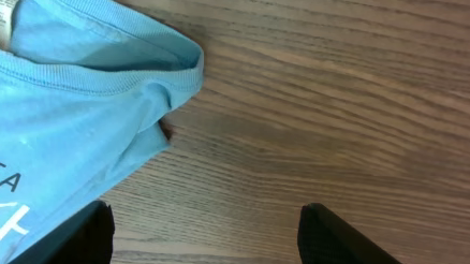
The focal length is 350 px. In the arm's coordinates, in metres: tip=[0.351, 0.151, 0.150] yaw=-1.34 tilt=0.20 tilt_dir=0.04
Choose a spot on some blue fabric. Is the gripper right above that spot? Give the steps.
Blue fabric: pixel (13, 131)
Spot straight below the gripper: (197, 93)
Error right in the picture ≈ -0.130 m
Error up in the picture ≈ -0.027 m
Picture right, in the arm's axes = (cos(yaw), sin(yaw)) = (cos(-1.34), sin(-1.34)) = (0.229, -0.973)
Picture up, in the arm's axes = (-sin(yaw), cos(yaw)) = (0.973, 0.229)
Move = error right * picture right + error up * picture up = -0.130 * (0.229, -0.973) + (-0.027) * (0.973, 0.229) = (-0.056, 0.120) m
Target = tip + move = (0.351, 0.151) + (-0.056, 0.120) = (0.295, 0.271) m
Distance to move = sqrt((-0.056)^2 + 0.120^2) = 0.132 m
Lined up (within 0.02 m)? 0.132 >= 0.02, so no
